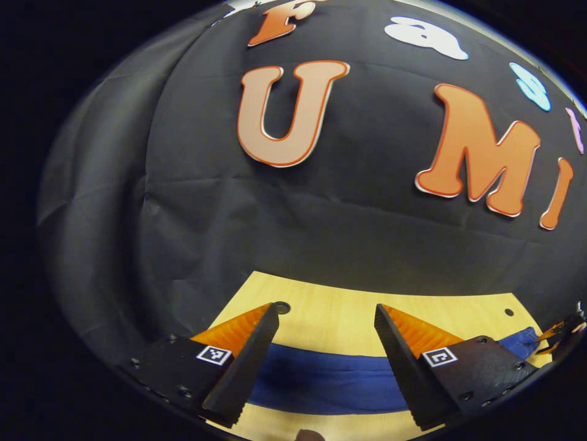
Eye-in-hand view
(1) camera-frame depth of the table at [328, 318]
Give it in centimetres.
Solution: 47.5 centimetres
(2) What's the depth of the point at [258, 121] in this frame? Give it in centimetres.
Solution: 42.2 centimetres
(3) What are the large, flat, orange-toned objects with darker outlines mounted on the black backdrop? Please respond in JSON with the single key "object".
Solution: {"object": "letters"}
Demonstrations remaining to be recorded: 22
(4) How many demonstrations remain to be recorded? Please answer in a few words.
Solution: 22 demonstrations
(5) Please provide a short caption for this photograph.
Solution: Gripper above blue fabric on a wooden surface
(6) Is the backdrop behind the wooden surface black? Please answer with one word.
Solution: Yes
